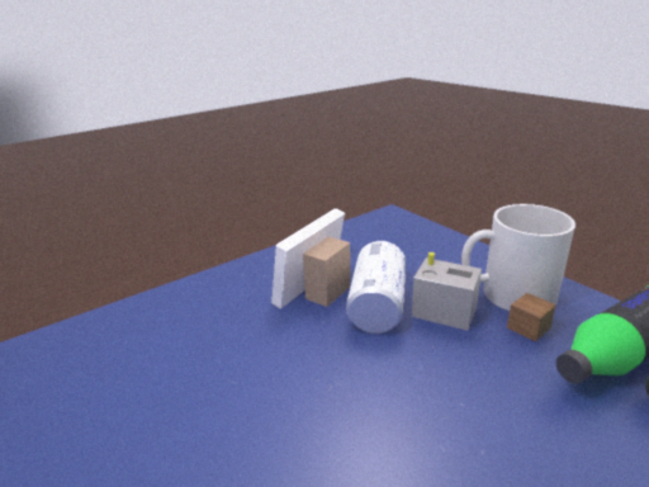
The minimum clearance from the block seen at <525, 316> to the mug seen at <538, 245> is 0.006 meters.
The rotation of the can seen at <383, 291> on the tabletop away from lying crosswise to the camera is 79 deg.
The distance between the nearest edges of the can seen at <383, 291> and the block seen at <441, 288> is 0.011 meters.
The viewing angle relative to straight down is 62 deg.
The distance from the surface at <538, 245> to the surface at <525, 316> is 0.083 meters.
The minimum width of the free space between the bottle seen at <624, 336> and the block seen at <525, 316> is 0.035 meters.
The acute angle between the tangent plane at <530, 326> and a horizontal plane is 90 deg.
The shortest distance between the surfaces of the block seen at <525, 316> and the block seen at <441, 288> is 0.041 meters.
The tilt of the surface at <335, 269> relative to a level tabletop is 90 deg.
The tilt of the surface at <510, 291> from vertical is 0 deg.
